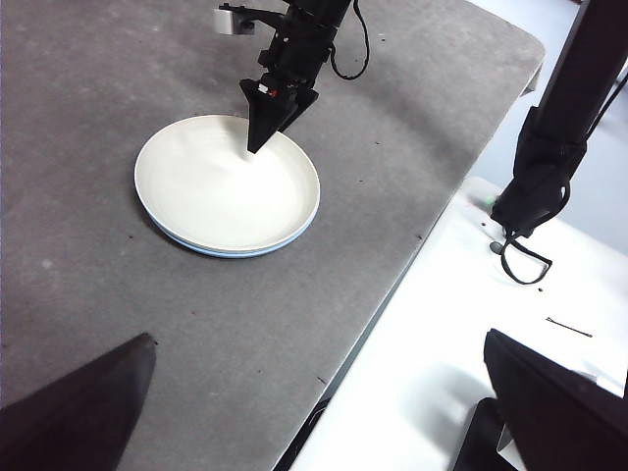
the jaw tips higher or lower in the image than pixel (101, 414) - higher
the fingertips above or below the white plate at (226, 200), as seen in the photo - below
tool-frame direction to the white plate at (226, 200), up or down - down
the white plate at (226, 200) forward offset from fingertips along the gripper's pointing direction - 39 cm
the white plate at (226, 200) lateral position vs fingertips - 11 cm left
